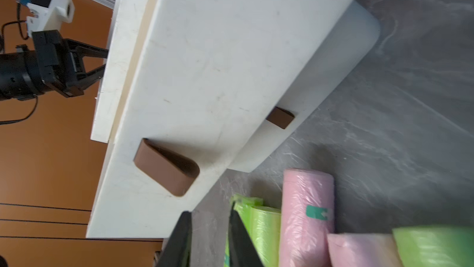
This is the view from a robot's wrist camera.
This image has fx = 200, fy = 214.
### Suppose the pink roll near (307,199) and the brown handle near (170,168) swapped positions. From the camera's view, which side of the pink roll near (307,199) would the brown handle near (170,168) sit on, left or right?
right

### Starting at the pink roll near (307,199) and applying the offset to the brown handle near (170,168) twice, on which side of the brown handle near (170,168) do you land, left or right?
left

